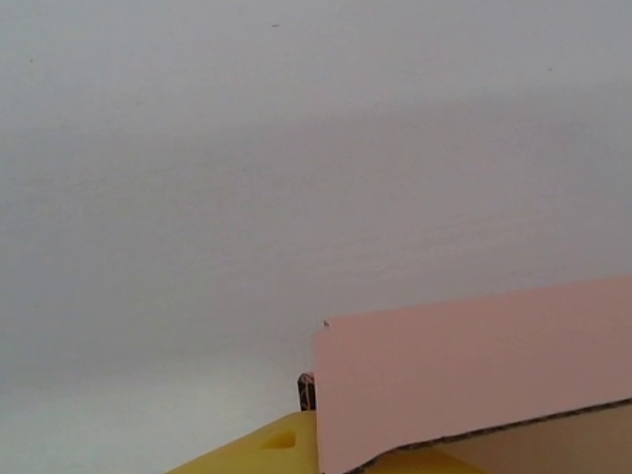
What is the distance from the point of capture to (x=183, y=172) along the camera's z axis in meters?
0.208

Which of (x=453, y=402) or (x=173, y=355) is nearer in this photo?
(x=453, y=402)

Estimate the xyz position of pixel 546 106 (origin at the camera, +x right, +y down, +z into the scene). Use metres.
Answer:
(0.091, -0.052, 0.219)

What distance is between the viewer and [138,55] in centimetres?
21.7

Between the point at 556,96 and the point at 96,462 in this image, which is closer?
the point at 96,462

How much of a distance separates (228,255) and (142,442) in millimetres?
71

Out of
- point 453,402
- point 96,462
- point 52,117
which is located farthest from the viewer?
point 52,117

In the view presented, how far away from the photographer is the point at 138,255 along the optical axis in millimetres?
201

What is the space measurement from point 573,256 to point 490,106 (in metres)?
0.066

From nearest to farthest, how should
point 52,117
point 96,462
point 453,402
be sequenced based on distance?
point 453,402
point 96,462
point 52,117

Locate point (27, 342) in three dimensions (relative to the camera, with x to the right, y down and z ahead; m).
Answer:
(-0.103, 0.038, 0.193)

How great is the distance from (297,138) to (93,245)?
0.283ft

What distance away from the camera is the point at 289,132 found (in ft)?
0.699

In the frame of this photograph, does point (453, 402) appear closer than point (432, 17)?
Yes

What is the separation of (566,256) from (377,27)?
0.379ft

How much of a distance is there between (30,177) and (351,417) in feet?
0.579

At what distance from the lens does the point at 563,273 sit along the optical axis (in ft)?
0.677

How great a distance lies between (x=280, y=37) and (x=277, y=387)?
135 mm

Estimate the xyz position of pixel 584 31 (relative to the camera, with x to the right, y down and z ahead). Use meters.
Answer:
(0.109, -0.083, 0.226)

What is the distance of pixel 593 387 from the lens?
7.7 centimetres

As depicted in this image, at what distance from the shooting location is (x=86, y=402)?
0.188 metres

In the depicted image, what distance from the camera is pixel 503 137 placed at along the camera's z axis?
0.216 metres

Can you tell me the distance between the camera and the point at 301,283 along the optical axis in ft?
0.661
